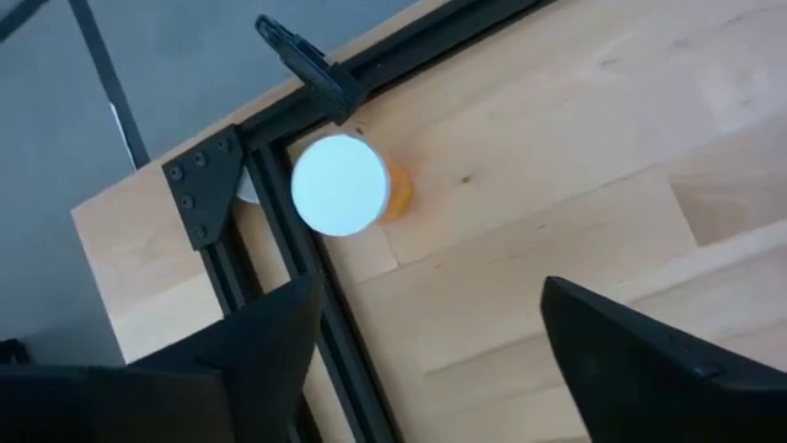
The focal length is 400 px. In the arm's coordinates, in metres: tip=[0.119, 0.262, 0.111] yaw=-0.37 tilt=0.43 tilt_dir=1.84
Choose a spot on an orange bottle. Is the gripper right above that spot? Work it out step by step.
Orange bottle: at (342, 185)
Spot straight below the gripper: (473, 257)
Offset right in the image ≈ -0.052 m
Offset up in the image ≈ 0.037 m
Image right, in the arm's axes = (cos(yaw), sin(yaw)) = (cos(-0.37), sin(-0.37)) = (0.932, -0.362)
Image up, in the arm's axes = (-sin(yaw), cos(yaw)) = (0.362, 0.932)
Move = offset right · image right + offset up · image up = -0.052 · (0.932, -0.362) + 0.037 · (0.362, 0.932) = (-0.035, 0.053) m
Goal = tip + move = (0.119, 0.262) + (-0.035, 0.053) = (0.084, 0.315) m
Distance to move = √((-0.035)² + 0.053²) = 0.064 m
Lined up (within 0.02 m)? 0.064 ≥ 0.02, so no
